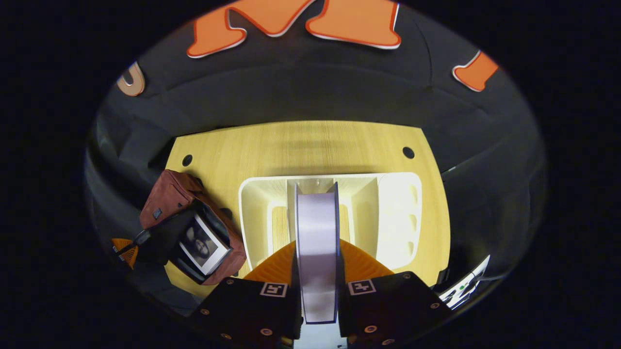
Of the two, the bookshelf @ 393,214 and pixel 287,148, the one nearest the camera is the bookshelf @ 393,214.
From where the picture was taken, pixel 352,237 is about 0.381 m away.
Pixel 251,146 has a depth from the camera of 0.498 m.
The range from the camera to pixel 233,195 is 0.438 m.
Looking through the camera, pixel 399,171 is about 0.461 m away.
